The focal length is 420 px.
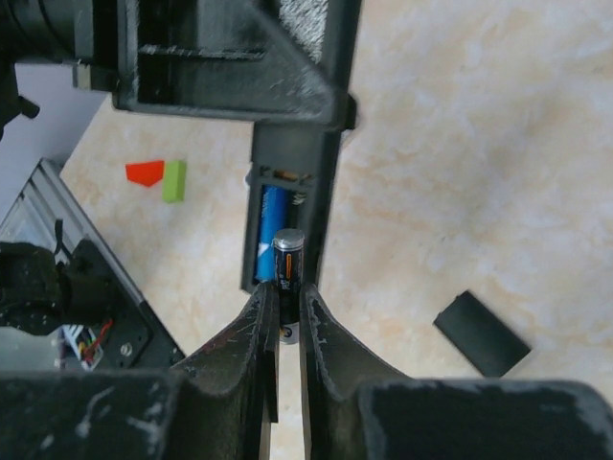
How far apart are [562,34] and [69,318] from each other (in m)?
0.555

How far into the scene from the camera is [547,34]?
1.123ft

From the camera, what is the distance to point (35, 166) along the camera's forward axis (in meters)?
0.680

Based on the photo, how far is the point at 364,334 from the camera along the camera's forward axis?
1.194 feet

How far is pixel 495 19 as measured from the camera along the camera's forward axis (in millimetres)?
365

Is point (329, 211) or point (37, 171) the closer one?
point (329, 211)

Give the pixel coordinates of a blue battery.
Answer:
(270,230)

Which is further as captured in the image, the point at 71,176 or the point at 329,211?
the point at 71,176

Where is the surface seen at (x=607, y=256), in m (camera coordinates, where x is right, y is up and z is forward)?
(0.213, -0.019, 0.292)

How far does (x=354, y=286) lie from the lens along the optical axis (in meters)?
0.377

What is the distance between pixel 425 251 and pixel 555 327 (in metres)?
0.109

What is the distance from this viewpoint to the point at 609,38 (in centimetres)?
32.0

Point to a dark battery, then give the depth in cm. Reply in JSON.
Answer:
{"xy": [287, 264], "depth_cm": 13.8}

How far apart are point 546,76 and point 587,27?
0.153 ft

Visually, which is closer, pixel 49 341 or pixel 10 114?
pixel 10 114

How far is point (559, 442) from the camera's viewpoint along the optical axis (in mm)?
30

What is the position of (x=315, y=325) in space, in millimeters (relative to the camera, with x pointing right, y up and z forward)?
(2, -23, 100)

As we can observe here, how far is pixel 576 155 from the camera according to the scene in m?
0.315
